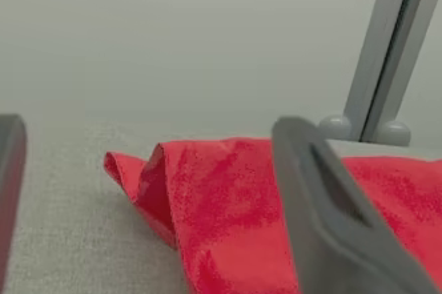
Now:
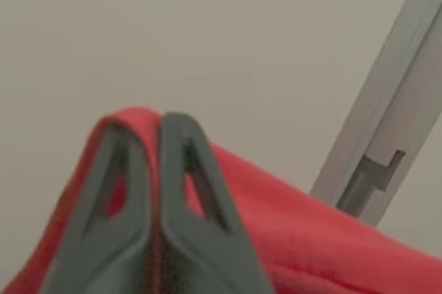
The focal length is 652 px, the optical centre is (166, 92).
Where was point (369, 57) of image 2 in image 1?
out of view
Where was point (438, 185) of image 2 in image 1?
out of view
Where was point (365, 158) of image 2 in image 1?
out of view
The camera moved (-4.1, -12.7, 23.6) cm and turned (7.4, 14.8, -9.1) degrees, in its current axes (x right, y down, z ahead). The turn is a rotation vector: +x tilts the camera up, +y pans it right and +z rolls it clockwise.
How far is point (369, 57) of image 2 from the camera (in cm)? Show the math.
In image 1: out of view, so can't triangulate
Estimated depth ≈ 44.3 cm
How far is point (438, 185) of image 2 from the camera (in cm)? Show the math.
In image 1: out of view, so can't triangulate
Estimated depth ≈ 48.9 cm
